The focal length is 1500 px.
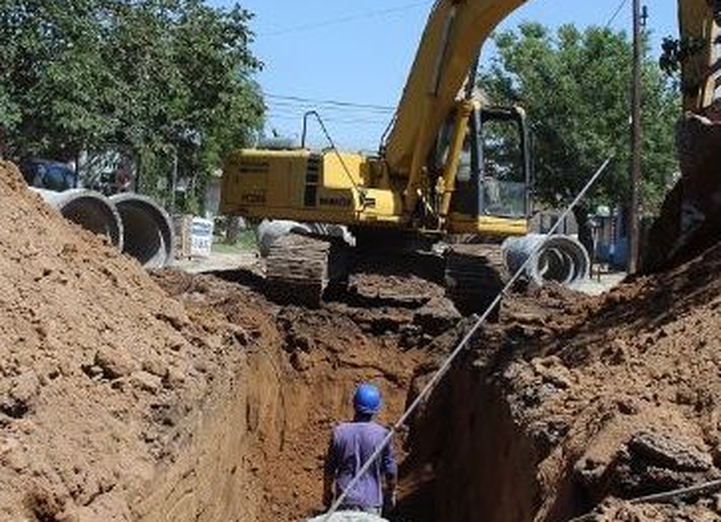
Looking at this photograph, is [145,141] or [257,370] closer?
[257,370]

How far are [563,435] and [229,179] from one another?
1064 centimetres

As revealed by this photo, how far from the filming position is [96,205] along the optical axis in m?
18.4

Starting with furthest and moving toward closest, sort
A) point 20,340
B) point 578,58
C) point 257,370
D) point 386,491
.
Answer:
1. point 578,58
2. point 257,370
3. point 386,491
4. point 20,340

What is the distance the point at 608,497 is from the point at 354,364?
989 cm

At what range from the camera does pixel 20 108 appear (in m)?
25.0

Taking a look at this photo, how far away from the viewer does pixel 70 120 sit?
81.7 feet

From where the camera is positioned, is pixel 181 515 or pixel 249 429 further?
pixel 249 429

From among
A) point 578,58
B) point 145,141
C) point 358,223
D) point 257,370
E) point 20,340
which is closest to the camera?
point 20,340

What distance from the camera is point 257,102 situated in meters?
34.5

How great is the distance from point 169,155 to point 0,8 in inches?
306

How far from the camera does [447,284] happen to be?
18.0m

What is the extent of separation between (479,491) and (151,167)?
22.2 metres

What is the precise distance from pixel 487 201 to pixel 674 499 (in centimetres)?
1099

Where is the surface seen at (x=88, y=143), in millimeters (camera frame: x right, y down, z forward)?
(-4940, -2127, 27089)

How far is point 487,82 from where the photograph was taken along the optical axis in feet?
165

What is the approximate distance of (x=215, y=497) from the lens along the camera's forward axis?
10.9 meters

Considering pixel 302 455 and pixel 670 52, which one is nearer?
pixel 670 52

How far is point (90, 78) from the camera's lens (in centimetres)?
2539

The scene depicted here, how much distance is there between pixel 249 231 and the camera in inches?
2538

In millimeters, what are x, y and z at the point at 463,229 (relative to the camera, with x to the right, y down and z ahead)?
(1202, -371, 17517)

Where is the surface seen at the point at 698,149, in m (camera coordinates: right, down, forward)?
(2.68, -0.88, 11.97)

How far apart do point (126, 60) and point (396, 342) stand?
1355 centimetres
